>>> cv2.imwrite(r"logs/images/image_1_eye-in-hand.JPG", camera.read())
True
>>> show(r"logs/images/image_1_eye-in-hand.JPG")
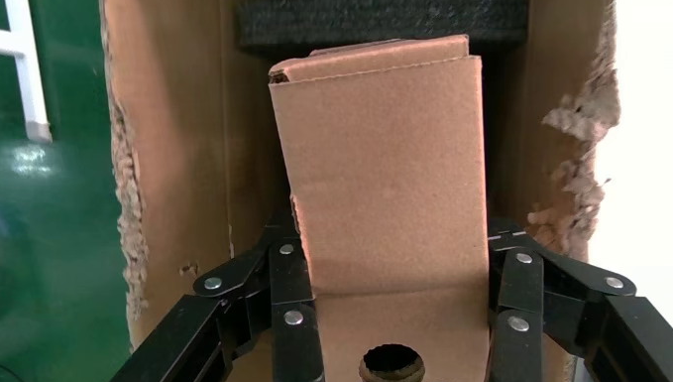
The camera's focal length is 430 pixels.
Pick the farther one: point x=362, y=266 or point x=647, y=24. Point x=647, y=24.
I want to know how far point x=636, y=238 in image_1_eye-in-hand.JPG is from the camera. Approx. 0.444 m.
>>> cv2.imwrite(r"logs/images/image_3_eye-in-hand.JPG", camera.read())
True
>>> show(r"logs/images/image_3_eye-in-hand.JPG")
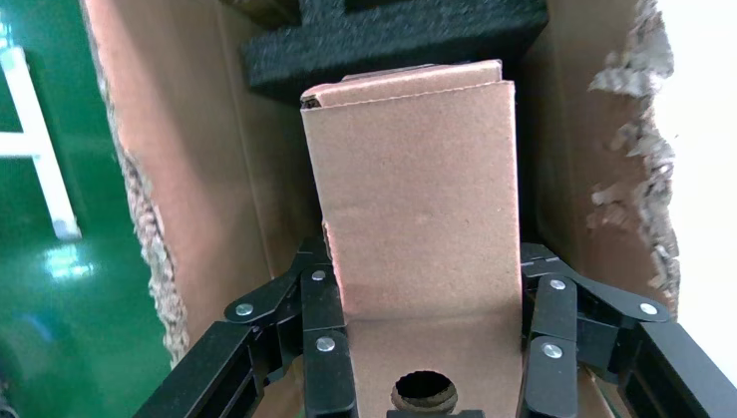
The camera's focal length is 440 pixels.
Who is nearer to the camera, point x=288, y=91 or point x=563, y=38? Point x=563, y=38.
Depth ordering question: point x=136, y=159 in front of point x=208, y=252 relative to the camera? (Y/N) Y.
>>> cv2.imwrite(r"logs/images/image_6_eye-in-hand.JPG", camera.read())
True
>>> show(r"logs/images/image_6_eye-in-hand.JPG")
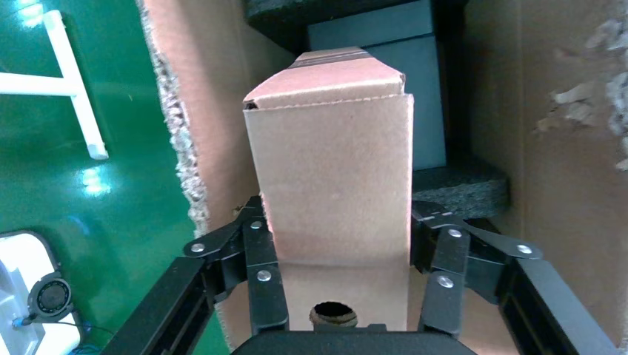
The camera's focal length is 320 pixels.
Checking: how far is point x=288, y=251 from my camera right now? Approx. 0.126 m.
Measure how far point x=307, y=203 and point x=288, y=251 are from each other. Approx. 0.022 m.
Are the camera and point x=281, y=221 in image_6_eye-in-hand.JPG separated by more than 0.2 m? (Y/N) N.
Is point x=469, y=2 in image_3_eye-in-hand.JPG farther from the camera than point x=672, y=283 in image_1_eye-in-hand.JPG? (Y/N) N.
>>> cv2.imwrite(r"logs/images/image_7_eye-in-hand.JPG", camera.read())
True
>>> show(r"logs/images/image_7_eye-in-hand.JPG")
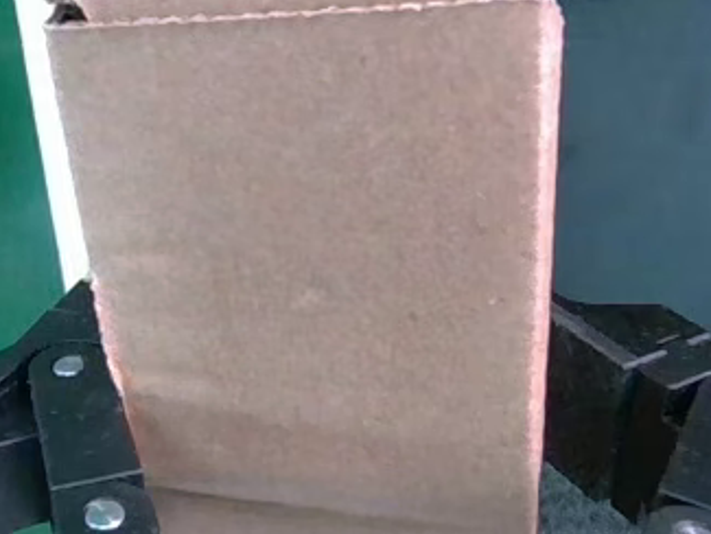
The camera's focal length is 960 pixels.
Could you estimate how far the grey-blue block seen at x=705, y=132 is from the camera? Approx. 0.417 m.
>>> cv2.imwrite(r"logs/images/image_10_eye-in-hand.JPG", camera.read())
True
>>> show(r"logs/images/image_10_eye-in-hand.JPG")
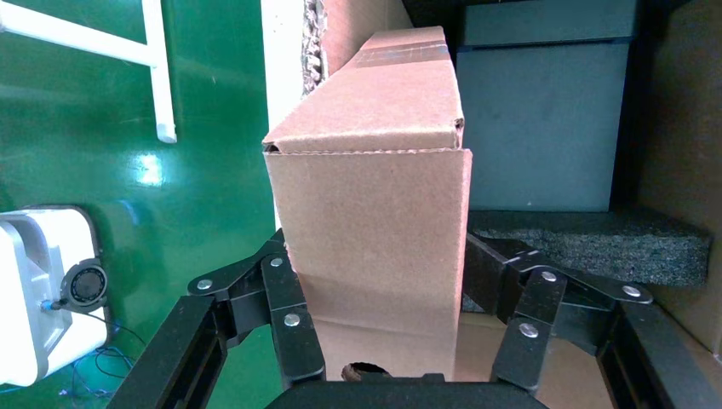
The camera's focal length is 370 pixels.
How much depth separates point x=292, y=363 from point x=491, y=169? Approx. 0.326 m.
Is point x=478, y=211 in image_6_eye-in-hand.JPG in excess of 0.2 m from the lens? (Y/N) Y.
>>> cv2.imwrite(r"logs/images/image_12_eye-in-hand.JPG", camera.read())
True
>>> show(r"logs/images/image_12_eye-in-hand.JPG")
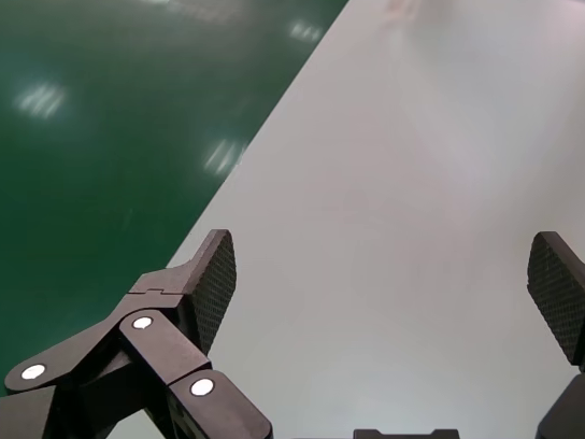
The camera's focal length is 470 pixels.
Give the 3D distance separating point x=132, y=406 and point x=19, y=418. Approx. 0.027 m.
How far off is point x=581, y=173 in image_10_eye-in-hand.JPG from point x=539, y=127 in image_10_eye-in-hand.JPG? Approx. 0.064 m.
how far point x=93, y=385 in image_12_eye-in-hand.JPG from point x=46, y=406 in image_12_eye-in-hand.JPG Approx. 0.013 m.
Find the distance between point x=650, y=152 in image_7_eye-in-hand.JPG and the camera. Approx. 0.425 m.
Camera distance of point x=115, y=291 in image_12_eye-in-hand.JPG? Approx. 0.494 m.
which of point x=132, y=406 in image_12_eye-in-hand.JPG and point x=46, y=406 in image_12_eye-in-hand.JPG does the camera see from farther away Point x=132, y=406 in image_12_eye-in-hand.JPG.
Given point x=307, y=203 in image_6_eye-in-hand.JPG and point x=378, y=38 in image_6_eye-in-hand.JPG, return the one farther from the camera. Point x=378, y=38 in image_6_eye-in-hand.JPG.
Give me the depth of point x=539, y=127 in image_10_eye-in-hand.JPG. Approx. 0.385 m.
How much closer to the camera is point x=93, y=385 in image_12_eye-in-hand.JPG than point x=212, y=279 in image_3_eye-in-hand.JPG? 0.221 m.
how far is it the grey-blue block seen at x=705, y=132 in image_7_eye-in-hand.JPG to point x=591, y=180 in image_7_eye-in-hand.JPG Approx. 0.051 m.
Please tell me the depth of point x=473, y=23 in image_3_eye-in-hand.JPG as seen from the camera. Approx. 0.350 m.
